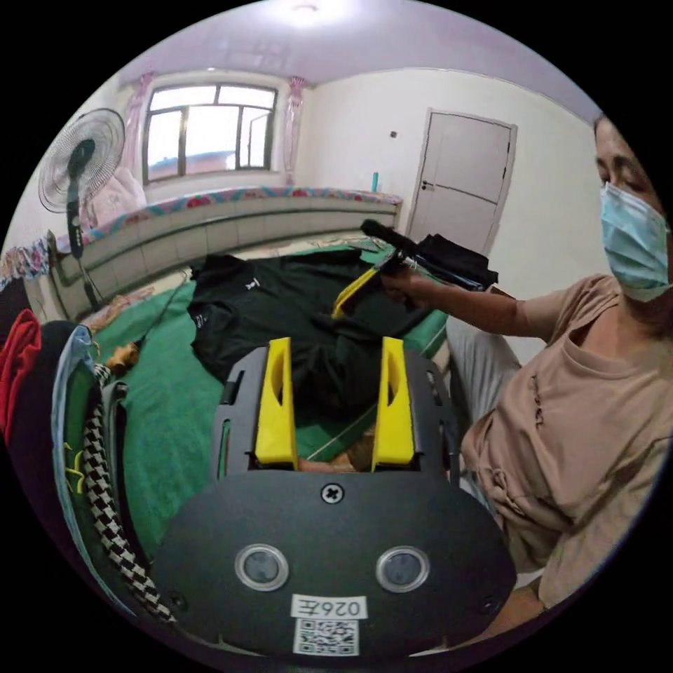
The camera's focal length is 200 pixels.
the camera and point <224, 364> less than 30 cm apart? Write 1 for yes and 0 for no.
0

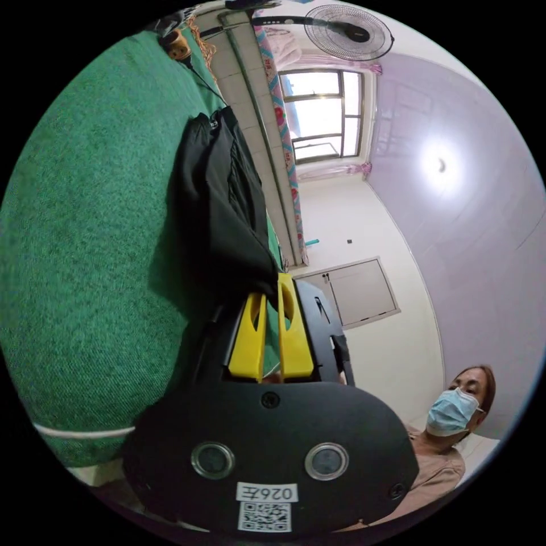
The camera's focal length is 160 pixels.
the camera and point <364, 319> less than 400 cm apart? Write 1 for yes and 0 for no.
1

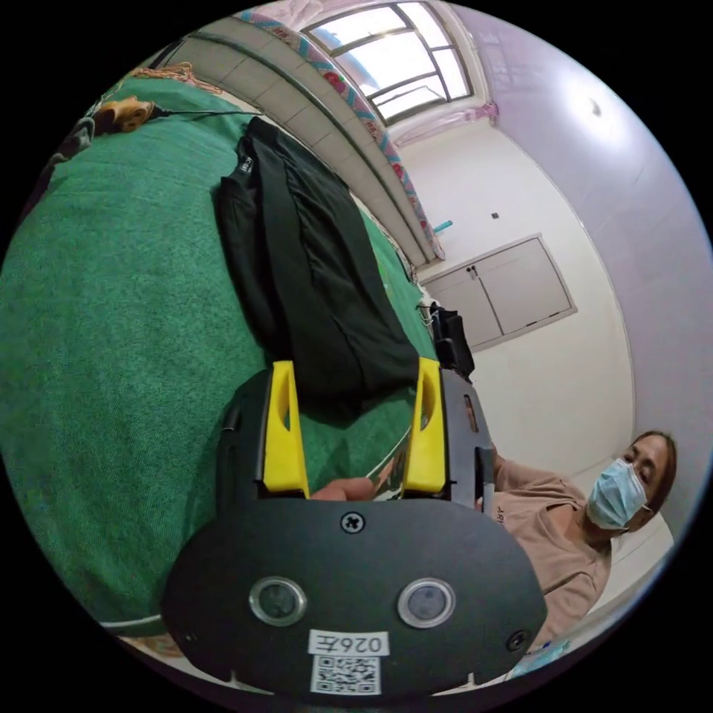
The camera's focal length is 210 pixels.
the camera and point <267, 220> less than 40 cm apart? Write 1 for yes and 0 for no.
1

